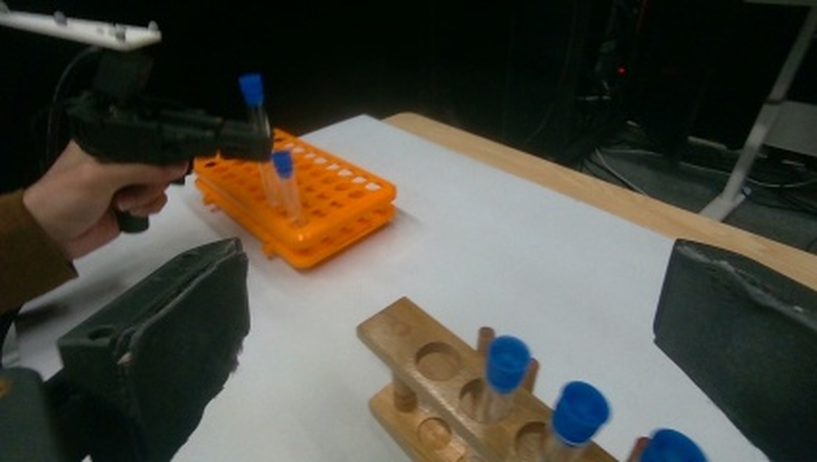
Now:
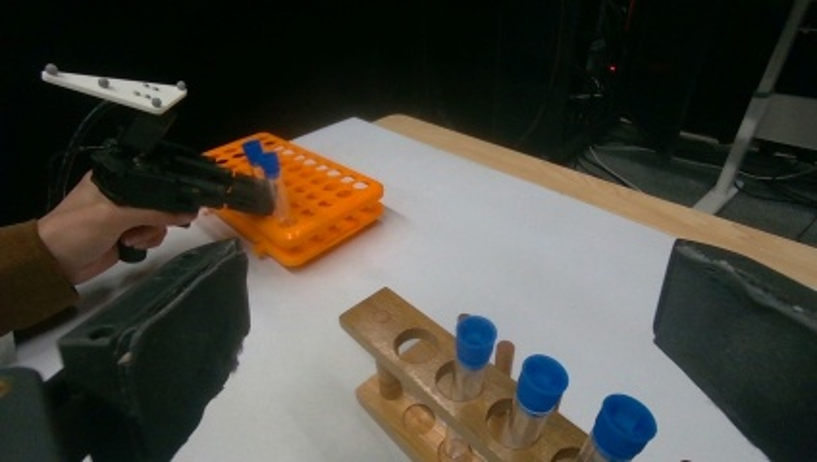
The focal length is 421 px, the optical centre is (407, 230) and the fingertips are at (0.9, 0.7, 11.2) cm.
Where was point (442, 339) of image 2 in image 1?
[464, 355]
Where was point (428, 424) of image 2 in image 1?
[444, 439]
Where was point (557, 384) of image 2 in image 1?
[597, 414]
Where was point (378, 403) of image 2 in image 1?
[392, 415]
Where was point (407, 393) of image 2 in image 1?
[422, 406]
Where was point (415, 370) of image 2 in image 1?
[437, 388]
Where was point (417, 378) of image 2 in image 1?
[440, 396]
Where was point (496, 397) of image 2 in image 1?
[524, 420]
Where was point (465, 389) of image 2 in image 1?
[490, 410]
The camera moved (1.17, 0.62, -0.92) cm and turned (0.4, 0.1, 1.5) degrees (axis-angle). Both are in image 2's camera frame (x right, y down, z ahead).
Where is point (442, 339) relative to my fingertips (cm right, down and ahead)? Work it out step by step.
Match in image 1: (464, 355)
Lens distortion: small
Corrected for the turn = (464, 355) rotated by (-0.4, -0.1, -1.5) degrees = (467, 357)
Parallax in x = 467 − 442 = 25 px
Pixels from centre = 467 − 407 = 60 px
Depth = (focal length × move right − pixels from centre × move ahead) / parallax = (421 × 1.17 − 60 × (-0.92)) / 25 = (492.57 − (-55.2)) / 25 = 547.77 / 25 = 21.9 cm
Right of the camera = (x − centre x) × depth / focal length = (442 − 407) × 21.9 / 421 = 1.8 cm
Down from the camera = (y − centre y) × depth / focal length = (339 − 230) × 21.9 / 421 = 5.7 cm
From the fingertips = (right, down, depth) − fingertips = (1.8, 5.7, 21.9) − (0.9, 0.7, 11.2) = (0.9, 5.0, 10.7) cm
If I closed now, would that point be between the fingertips? no
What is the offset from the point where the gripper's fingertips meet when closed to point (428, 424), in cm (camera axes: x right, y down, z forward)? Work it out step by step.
Match in image 1: (444, 439)
Lens distortion: small
Corrected for the turn = (444, 439) rotated by (-0.4, -0.1, -1.5) degrees = (449, 442)
Parallax in x = 449 − 428 = 21 px
Pixels from centre = 449 − 407 = 42 px
Depth = (focal length × move right − pixels from centre × move ahead) / parallax = (421 × 1.17 − 42 × (-0.92)) / 21 = (492.57 − (-38.64)) / 21 = 531.21 / 21 = 25.3 cm
Right of the camera = (x − centre x) × depth / focal length = (428 − 407) × 25.3 / 421 = 1.3 cm
Down from the camera = (y − centre y) × depth / focal length = (424 − 230) × 25.3 / 421 = 11.7 cm
From the fingertips = (right, down, depth) − fingertips = (1.3, 11.7, 25.3) − (0.9, 0.7, 11.2) = (0.4, 11.0, 14.1) cm
If I closed now, would that point be between the fingertips? no
